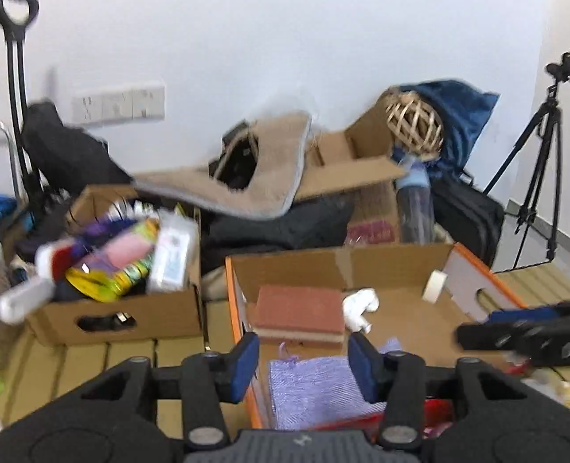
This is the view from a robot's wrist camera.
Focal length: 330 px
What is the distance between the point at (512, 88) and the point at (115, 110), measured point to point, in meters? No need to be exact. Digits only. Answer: 1.36
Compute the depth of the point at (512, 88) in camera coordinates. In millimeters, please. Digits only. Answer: 979
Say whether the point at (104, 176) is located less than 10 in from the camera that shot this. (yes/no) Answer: no
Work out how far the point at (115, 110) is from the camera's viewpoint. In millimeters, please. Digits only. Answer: 740
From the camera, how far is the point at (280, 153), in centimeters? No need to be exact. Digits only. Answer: 57
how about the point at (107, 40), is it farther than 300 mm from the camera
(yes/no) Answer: yes
